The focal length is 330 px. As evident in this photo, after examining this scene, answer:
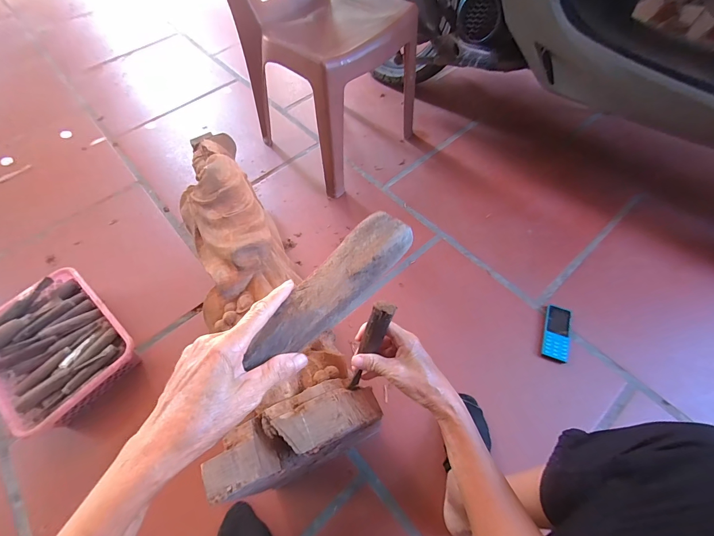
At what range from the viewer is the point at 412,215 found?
37.32 inches

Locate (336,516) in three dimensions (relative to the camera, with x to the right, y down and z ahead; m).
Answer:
(-0.037, 0.446, 0.600)

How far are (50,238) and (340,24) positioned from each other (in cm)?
98.0

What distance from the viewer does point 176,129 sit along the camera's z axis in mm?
1168

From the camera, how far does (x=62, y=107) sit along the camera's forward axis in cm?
128.8

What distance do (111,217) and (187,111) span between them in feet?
1.669

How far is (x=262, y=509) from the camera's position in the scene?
1.961 feet

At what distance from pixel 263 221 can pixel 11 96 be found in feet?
5.197

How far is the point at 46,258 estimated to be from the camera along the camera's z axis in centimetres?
89.9

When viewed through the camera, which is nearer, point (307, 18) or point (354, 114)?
point (307, 18)

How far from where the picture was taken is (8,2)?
1.785 m

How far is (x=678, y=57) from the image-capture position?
764 millimetres

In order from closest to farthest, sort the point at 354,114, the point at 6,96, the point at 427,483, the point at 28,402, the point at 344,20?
1. the point at 427,483
2. the point at 28,402
3. the point at 344,20
4. the point at 354,114
5. the point at 6,96

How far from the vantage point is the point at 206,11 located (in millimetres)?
1613

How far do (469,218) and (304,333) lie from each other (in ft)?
2.597

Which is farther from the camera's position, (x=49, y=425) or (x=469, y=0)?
(x=469, y=0)

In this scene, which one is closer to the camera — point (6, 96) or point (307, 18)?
point (307, 18)

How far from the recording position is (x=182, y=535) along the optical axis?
21.94 inches

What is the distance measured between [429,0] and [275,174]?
63.3 centimetres

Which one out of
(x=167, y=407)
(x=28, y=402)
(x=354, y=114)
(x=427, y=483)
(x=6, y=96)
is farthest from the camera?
(x=6, y=96)

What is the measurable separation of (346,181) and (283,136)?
0.320m

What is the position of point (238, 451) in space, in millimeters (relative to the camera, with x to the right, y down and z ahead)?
(-139, 215, 391)

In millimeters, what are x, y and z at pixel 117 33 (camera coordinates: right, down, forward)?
(-1123, -1101, 1564)
